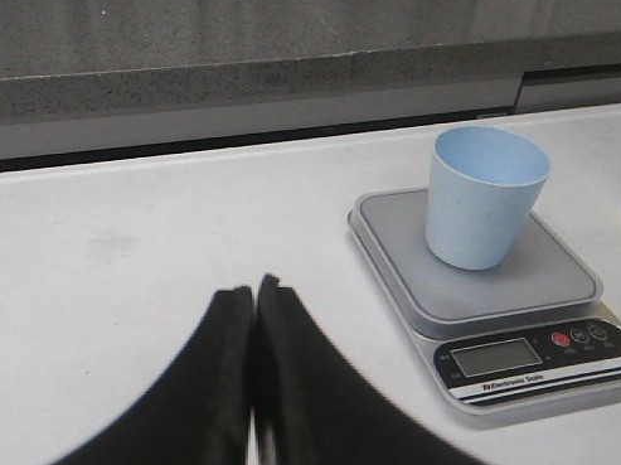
Prompt: Guess the length of the cup near 471,208. Measure in meters.
Response: 0.10

Prompt: At what distance from the camera does the cup near 471,208 appear (meters)?
Response: 0.40

